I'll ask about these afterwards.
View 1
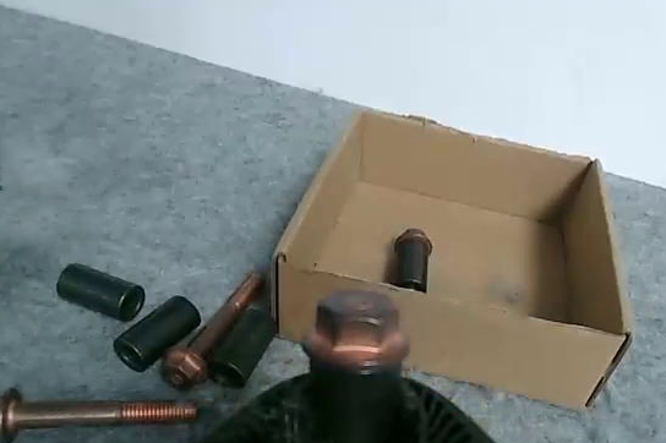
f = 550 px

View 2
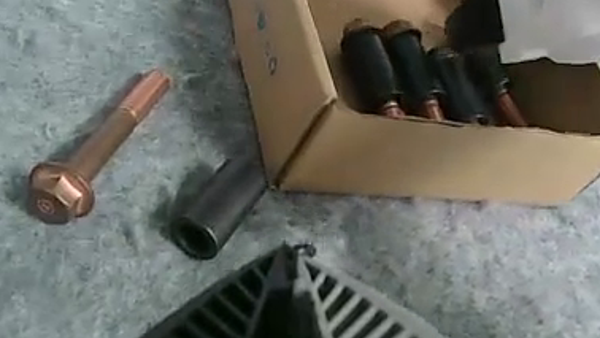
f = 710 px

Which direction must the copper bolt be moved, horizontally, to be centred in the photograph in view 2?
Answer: right
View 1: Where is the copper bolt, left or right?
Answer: left
